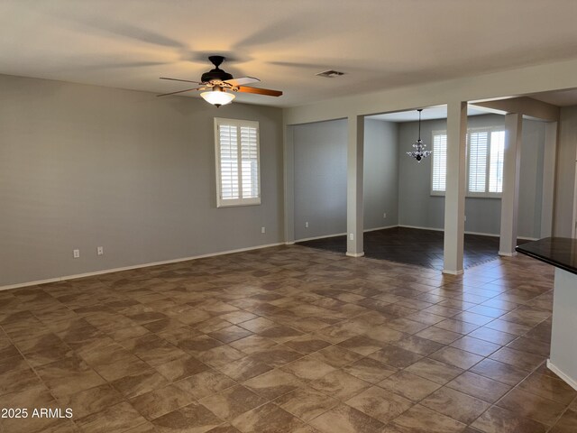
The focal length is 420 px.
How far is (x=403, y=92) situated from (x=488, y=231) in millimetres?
4726

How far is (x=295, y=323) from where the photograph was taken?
4.06m

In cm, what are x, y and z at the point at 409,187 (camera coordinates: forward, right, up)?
(1080, 315, 76)

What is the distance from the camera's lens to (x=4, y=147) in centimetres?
523

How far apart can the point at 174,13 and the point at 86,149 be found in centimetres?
338

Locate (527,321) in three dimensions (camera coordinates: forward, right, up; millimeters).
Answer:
(4047, 2333, -1024)

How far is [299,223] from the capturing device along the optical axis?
883 cm

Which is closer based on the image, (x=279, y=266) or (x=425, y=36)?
(x=425, y=36)

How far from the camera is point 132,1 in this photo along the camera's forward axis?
298 centimetres

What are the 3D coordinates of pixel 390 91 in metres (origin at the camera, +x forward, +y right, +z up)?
(6.40, 1.58, 1.92)

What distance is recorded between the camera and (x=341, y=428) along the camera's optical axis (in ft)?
7.79

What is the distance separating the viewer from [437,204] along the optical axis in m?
10.2

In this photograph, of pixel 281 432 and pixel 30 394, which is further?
pixel 30 394

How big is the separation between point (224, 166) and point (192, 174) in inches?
24.1

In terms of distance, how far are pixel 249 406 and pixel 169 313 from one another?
2.06 metres

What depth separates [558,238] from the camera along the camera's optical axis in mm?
3469

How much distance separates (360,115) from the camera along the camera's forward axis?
6.92m

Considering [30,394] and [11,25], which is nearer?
[30,394]

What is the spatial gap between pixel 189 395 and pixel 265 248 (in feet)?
17.4

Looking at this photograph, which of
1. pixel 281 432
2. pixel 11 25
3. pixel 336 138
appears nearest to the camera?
pixel 281 432

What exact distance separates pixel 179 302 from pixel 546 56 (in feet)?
16.0

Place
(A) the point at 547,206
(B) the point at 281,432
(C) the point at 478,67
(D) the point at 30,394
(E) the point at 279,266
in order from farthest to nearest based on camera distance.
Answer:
(A) the point at 547,206 > (E) the point at 279,266 > (C) the point at 478,67 > (D) the point at 30,394 > (B) the point at 281,432

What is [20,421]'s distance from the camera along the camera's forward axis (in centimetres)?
248
